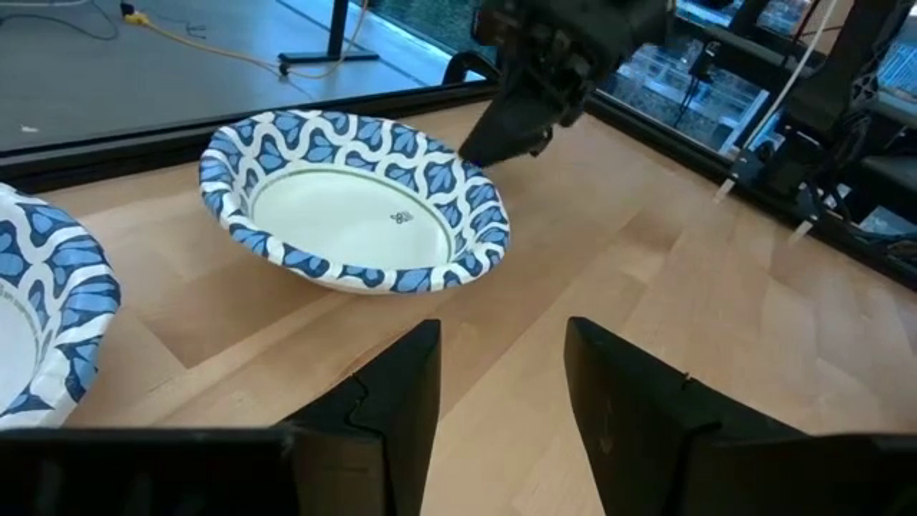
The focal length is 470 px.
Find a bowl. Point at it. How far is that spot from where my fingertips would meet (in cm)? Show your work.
Where the fingertips would meet: at (505, 344), depth ≈ 11.0 cm
Bowl: at (346, 195), depth ≈ 31.5 cm
Ahead = object depth - fingertip depth = 31.5 - 11.0 = 20.5 cm
Right of the fingertips ≈ -8.9 cm
Down from the fingertips ≈ -6.5 cm
Distance = sqrt(ahead^2 + right^2 + down^2) = sqrt(20.5^2 + (-8.9)^2 + (-6.5)^2) = 23.3 cm
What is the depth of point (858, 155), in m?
0.553
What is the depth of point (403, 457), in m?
0.071
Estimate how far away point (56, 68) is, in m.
1.809
